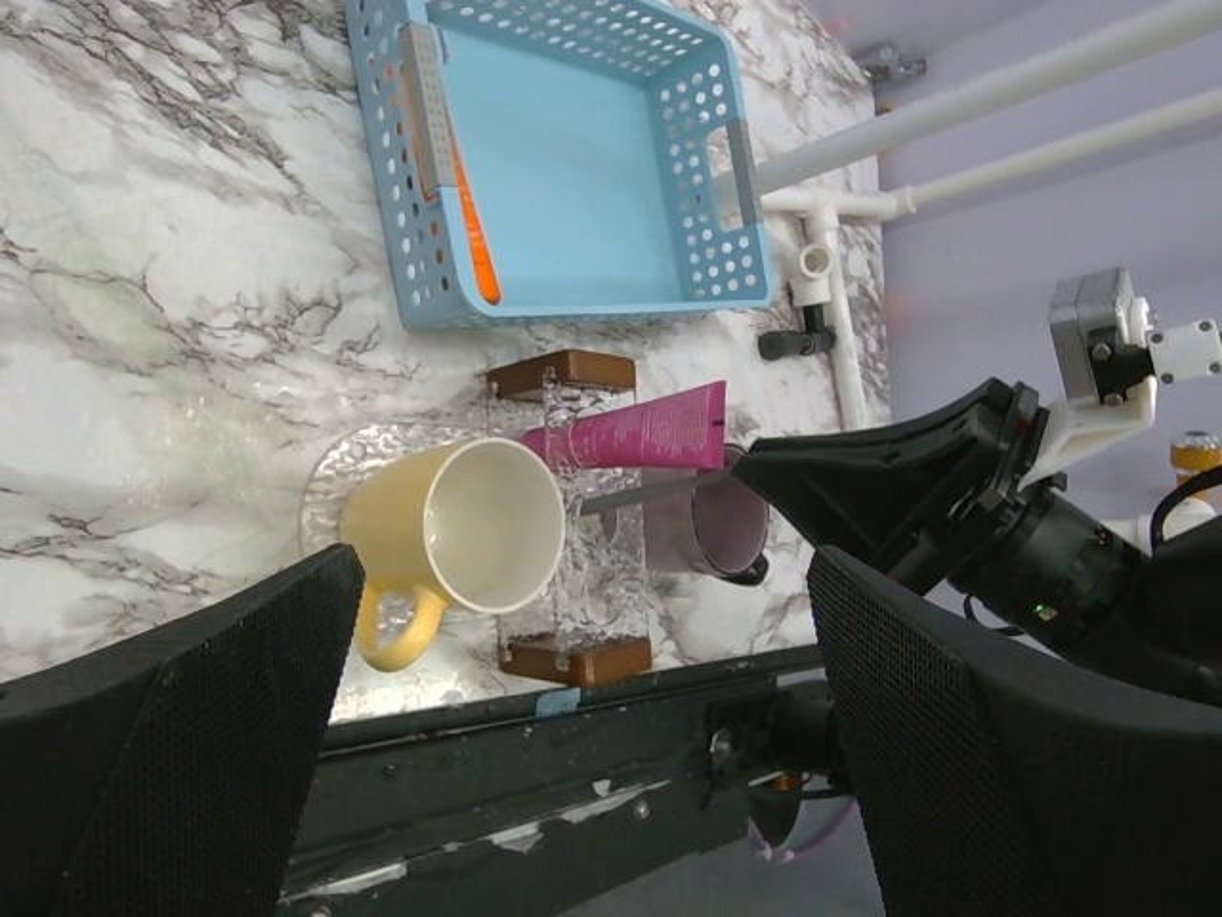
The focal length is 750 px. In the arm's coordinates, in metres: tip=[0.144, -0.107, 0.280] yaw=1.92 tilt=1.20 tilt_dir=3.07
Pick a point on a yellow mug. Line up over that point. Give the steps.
Yellow mug: at (455, 524)
Going straight down, the gripper lands at: (168, 571)
Error right in the image ≈ 0.134 m
Error up in the image ≈ 0.027 m
Image right, in the arm's axes = (cos(yaw), sin(yaw)) = (cos(1.92), sin(1.92)) = (-0.342, 0.940)
Image up, in the arm's axes = (-sin(yaw), cos(yaw)) = (-0.940, -0.342)
Move = error right × image right + error up × image up = 0.134 × (-0.342, 0.940) + 0.027 × (-0.940, -0.342) = (-0.071, 0.117) m
Goal = tip + move = (0.144, -0.107) + (-0.071, 0.117) = (0.073, 0.010) m
Distance to move = √((-0.071)² + 0.117²) = 0.137 m
Already lined up (within 0.02 m)? 0.137 ≥ 0.02, so no
